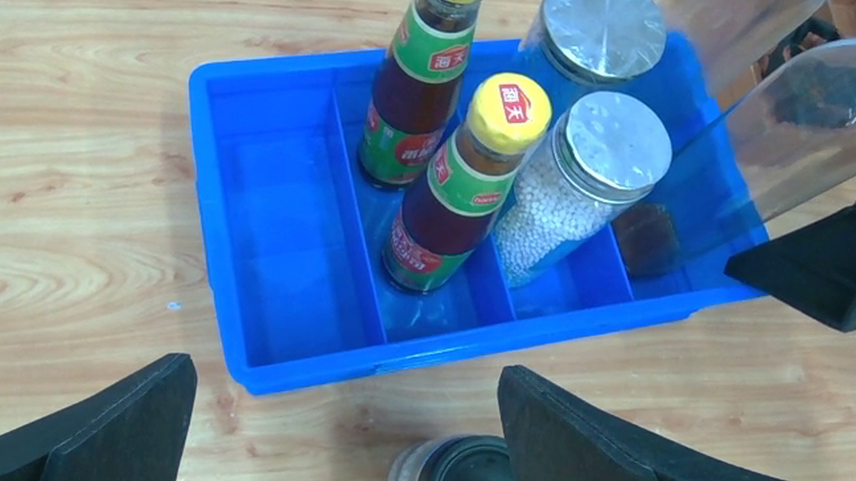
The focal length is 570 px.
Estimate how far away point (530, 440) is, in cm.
12.3
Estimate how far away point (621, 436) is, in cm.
9.4
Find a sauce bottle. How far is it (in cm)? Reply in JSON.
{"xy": [455, 197], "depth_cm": 27.8}
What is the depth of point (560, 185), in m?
0.29
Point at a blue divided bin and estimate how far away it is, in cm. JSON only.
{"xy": [319, 323], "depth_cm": 39.7}
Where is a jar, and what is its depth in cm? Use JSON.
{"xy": [599, 160], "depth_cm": 27.6}
